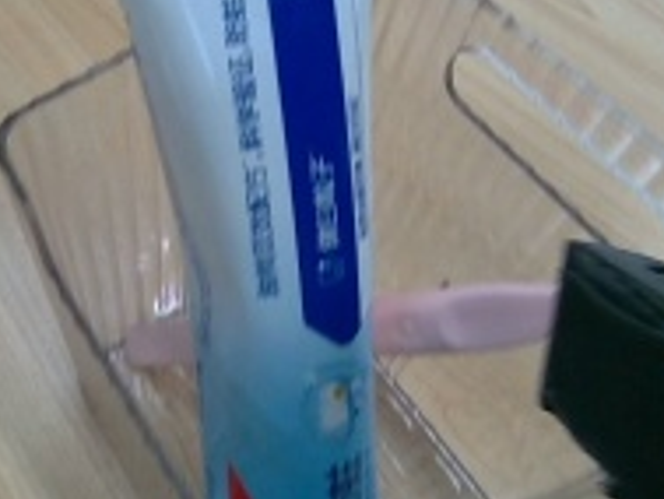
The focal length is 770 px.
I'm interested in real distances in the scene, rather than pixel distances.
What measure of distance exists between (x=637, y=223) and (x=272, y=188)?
0.624 feet

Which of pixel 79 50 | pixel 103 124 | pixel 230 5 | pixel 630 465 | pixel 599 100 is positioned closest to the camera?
pixel 630 465

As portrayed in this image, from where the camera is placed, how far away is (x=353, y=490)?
0.486 ft

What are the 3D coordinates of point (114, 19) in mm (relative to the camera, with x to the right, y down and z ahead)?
(-85, -91, 288)

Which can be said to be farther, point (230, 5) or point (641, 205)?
point (641, 205)

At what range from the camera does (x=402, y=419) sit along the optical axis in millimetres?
226

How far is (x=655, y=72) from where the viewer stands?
320 millimetres

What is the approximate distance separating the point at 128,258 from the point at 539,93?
0.19 metres

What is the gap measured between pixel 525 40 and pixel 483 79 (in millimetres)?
28

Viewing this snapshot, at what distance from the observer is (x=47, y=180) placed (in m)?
0.14

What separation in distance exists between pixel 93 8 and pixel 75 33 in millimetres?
15

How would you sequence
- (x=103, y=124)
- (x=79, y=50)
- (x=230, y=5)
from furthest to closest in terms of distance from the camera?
(x=79, y=50) > (x=103, y=124) > (x=230, y=5)

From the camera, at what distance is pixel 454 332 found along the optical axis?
152 mm

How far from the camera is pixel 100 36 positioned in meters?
0.28

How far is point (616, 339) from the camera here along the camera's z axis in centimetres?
8.8

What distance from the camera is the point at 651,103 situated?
31.1 centimetres

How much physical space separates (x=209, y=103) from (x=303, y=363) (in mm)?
47

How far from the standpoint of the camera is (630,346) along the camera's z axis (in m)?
0.09

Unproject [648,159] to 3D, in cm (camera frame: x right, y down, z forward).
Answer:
(10.8, -3.2, 29.6)

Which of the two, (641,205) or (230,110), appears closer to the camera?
(230,110)

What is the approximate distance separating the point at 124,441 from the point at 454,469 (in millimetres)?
91

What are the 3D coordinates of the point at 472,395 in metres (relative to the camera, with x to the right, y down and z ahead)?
(0.039, 0.042, 0.234)

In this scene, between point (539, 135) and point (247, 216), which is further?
point (539, 135)
